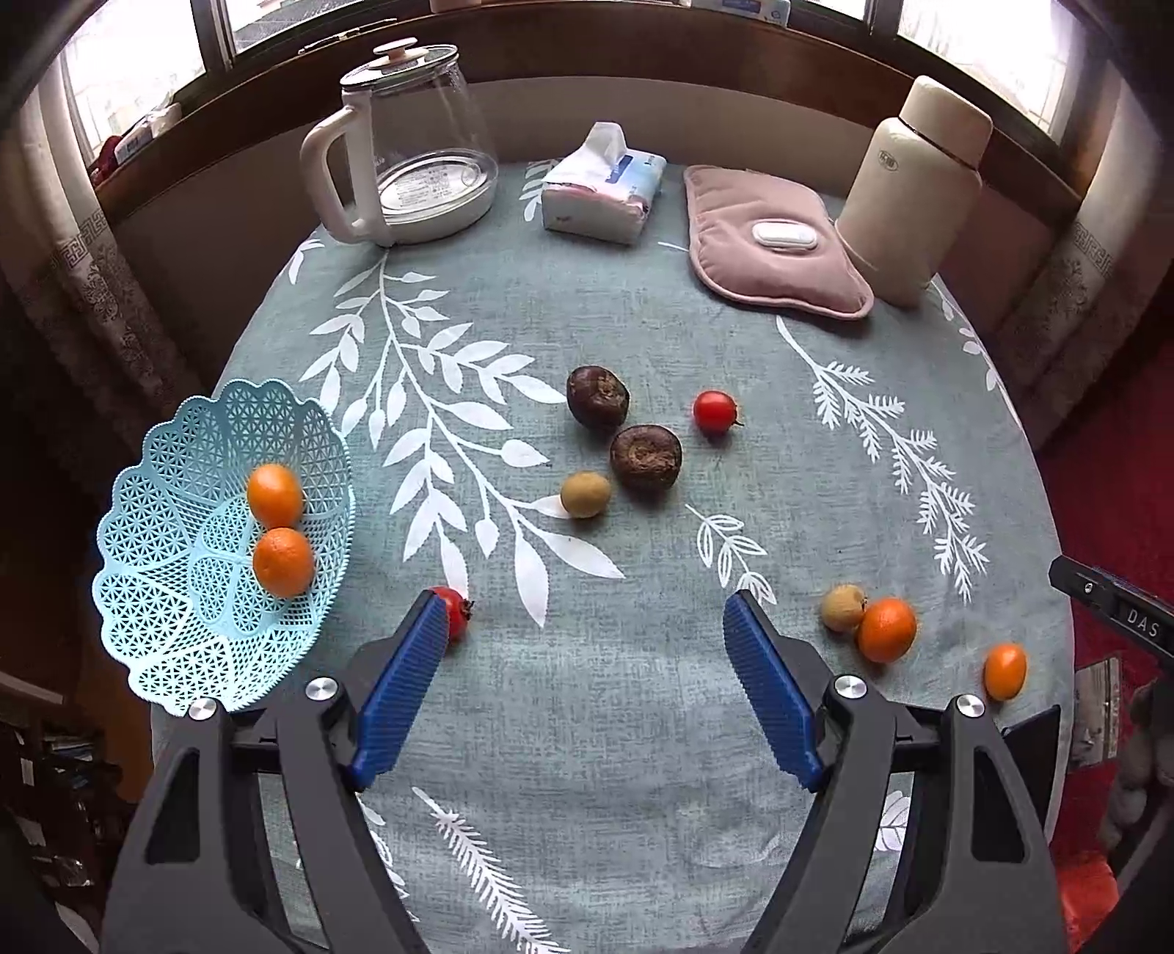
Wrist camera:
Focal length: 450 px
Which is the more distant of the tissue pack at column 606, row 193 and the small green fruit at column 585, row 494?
the tissue pack

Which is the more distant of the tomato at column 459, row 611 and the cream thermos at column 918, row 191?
the cream thermos

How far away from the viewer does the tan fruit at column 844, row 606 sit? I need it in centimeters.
~21.6 centimeters

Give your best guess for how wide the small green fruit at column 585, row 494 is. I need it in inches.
~1.1 inches

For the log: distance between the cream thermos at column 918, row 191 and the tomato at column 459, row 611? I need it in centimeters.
~49.3 centimeters

